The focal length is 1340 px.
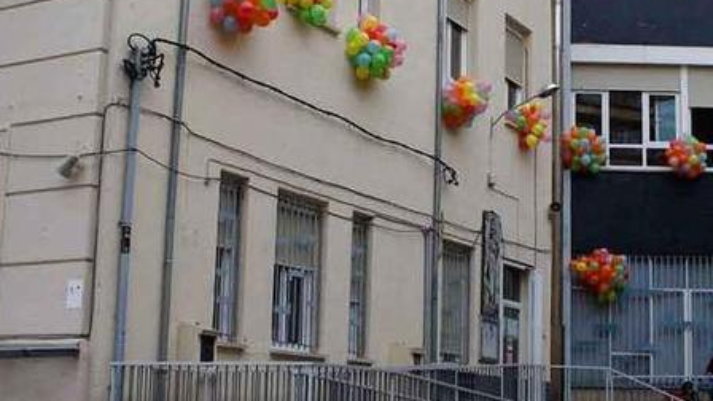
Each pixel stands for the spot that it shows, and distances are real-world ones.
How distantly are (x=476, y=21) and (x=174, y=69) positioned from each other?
317 inches

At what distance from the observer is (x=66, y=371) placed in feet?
42.9

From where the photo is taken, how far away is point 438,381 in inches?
581

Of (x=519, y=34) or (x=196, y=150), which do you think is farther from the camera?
(x=519, y=34)

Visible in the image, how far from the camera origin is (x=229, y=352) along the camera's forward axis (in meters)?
14.8

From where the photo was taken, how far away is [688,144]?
1034 inches

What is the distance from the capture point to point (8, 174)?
551 inches

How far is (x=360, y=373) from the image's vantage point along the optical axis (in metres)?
13.2

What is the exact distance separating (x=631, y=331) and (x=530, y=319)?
15.0ft

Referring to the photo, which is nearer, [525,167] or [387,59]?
[387,59]

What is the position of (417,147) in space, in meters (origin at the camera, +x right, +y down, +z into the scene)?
(0.86, -0.75, 18.84)

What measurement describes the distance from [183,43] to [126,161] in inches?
63.0

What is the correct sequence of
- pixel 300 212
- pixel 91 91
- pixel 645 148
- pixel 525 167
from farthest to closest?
1. pixel 645 148
2. pixel 525 167
3. pixel 300 212
4. pixel 91 91

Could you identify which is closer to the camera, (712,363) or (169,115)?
(169,115)

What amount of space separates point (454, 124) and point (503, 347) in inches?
157

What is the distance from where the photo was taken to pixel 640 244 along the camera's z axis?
86.9ft

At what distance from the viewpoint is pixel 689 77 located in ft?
89.7

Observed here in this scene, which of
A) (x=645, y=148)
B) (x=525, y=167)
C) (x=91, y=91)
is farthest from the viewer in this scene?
(x=645, y=148)

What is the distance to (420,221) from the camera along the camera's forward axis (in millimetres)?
18778

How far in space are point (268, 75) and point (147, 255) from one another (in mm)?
3033

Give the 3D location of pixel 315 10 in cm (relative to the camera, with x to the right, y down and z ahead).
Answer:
(-48, -225, 1588)

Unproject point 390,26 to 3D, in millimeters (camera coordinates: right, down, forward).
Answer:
(471, -2390, 18381)

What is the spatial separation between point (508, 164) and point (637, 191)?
559cm
